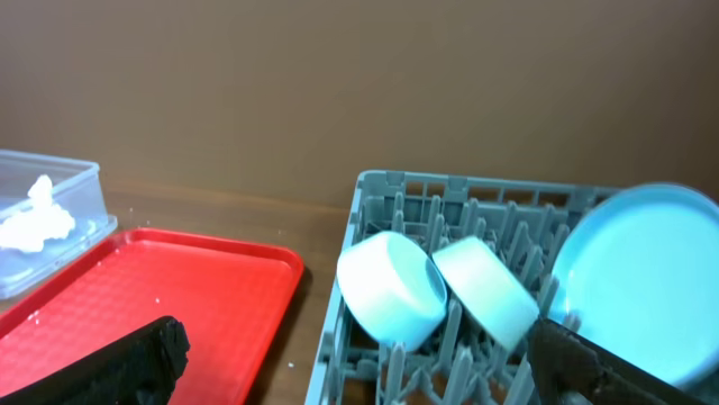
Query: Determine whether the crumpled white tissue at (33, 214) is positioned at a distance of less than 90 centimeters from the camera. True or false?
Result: true
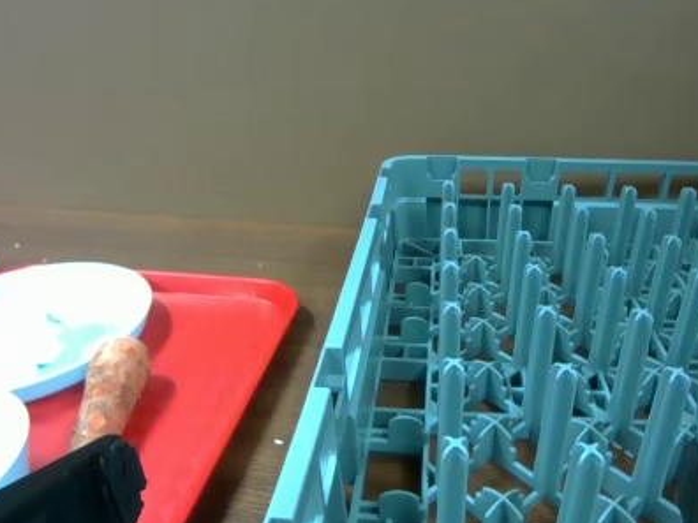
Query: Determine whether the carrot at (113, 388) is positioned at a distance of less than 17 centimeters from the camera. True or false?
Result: false
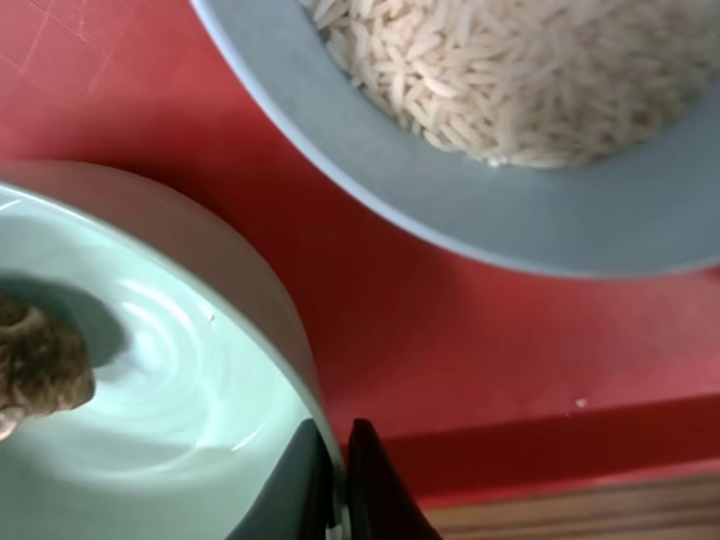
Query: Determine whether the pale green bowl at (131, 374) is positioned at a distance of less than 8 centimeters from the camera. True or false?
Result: false
